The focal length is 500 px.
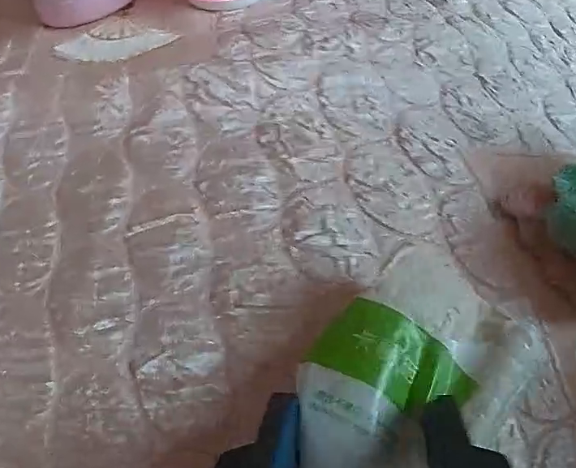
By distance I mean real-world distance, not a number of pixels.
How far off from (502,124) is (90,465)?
208 mm

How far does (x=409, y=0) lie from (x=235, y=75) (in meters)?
0.124

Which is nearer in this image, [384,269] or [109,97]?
[384,269]

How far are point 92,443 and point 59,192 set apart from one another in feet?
0.319

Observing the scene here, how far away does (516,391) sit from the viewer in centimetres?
13.1

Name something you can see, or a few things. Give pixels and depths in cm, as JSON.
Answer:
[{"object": "crinkly green-and-white plastic packet", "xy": [367, 378], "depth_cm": 11.5}, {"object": "shiny pink mattress", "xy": [59, 216], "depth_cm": 17.5}]

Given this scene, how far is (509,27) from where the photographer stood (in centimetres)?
25.9

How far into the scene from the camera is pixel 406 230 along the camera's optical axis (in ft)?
0.561

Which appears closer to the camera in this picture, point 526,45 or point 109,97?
point 109,97

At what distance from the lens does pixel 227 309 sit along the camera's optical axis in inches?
6.04

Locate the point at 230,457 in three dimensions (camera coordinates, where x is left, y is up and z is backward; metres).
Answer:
(0.012, -0.044, -0.091)

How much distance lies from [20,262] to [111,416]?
6.9cm

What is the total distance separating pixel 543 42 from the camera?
0.834ft

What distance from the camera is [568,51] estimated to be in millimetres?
251

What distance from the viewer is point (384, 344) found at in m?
0.120

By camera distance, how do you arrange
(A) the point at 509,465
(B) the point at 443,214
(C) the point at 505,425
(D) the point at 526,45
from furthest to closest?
1. (D) the point at 526,45
2. (B) the point at 443,214
3. (C) the point at 505,425
4. (A) the point at 509,465

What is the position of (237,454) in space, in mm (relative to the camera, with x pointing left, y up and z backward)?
(11, -43, -92)

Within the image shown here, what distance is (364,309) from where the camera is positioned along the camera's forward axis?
129 millimetres
